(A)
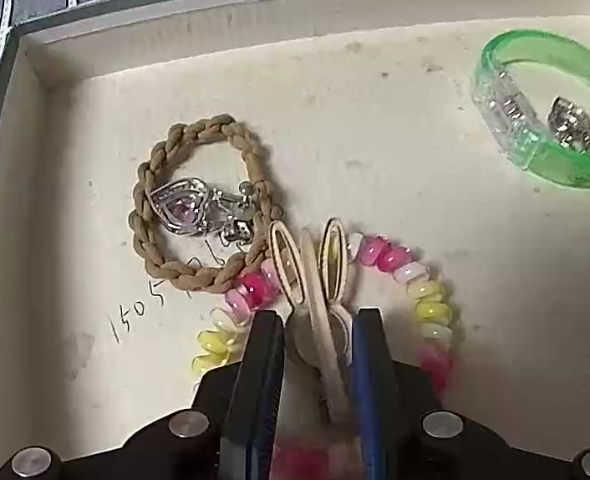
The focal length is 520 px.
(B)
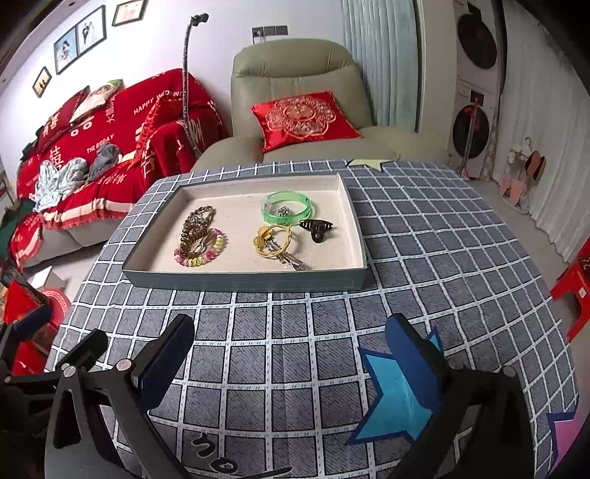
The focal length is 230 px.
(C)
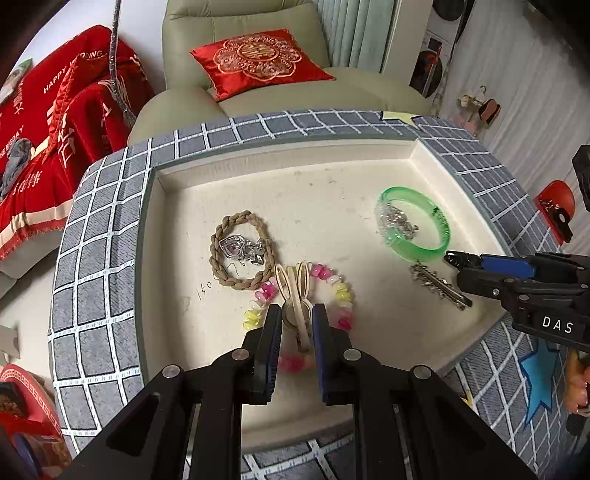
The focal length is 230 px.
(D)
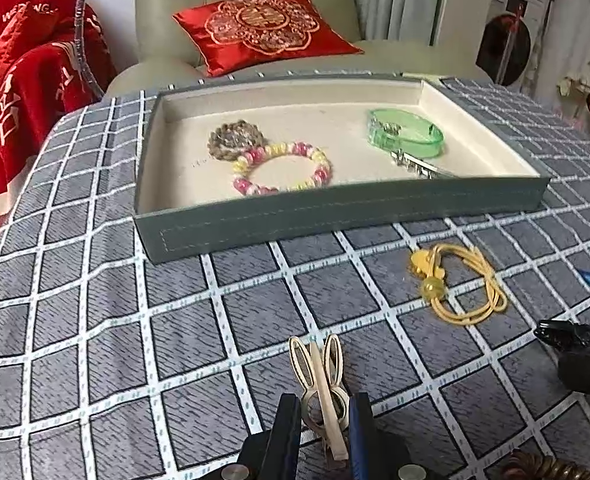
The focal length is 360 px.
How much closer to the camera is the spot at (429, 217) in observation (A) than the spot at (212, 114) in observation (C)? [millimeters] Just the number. 270
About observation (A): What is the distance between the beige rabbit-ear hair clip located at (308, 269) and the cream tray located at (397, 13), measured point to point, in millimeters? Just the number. 124
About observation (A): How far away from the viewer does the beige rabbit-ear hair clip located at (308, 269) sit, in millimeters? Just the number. 142
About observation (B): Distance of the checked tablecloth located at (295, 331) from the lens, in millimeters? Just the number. 202
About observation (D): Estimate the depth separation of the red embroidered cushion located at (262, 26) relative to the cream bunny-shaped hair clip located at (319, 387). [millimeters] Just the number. 721
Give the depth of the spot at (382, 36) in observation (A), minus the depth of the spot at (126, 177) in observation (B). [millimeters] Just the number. -659
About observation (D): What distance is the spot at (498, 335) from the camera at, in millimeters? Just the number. 162
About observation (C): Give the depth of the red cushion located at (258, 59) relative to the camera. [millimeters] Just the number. 541
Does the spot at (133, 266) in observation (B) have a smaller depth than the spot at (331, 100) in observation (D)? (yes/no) Yes.
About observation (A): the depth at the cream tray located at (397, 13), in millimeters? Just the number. 200
